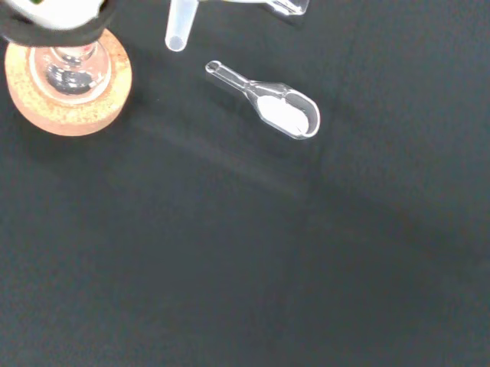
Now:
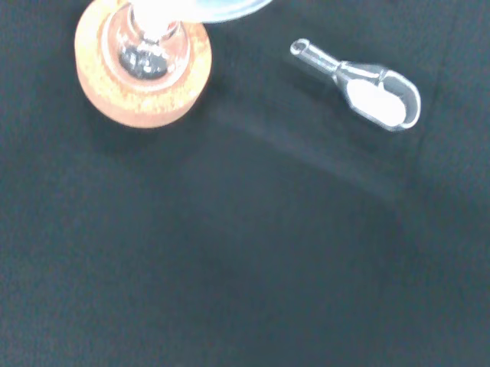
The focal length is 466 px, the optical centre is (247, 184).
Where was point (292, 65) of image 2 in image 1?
[208, 82]
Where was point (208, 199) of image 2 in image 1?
[132, 199]
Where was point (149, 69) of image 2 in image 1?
[74, 84]
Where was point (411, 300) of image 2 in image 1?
[314, 285]
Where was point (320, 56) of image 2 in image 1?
[231, 76]
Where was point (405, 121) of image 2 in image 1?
[307, 132]
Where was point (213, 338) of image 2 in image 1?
[136, 322]
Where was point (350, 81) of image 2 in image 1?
[259, 97]
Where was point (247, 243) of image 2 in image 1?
[168, 238]
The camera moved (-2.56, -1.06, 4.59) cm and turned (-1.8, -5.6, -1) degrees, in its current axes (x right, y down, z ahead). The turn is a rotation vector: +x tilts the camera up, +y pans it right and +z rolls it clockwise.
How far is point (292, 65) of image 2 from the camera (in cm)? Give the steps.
Match in image 1: (208, 82)
Lens distortion: small
With the camera's turn undone = (208, 82) rotated by (1.8, 5.6, 1) degrees = (255, 67)
Shift in x = 255 - 292 = -37 px
Pixels from centre = 255 - 247 = 8 px
Depth = (focal length · move right - pixels from centre · move ahead) / shift = (466 · (-2.56) - 8 · 4.59) / (-37) = (-1192.96 - 36.72) / (-37) = -1229.68 / (-37) = 33.2 cm
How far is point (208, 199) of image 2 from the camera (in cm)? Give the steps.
Match in image 1: (132, 199)
Lens distortion: small
With the camera's turn undone = (132, 199) rotated by (1.8, 5.6, 1) degrees = (179, 183)
Shift in x = 179 - 208 = -29 px
Pixels from centre = 179 - 247 = -68 px
Depth = (focal length · move right - pixels from centre · move ahead) / shift = (466 · (-2.56) - (-68) · 4.59) / (-29) = (-1192.96 - (-312.12)) / (-29) = -880.84 / (-29) = 30.4 cm
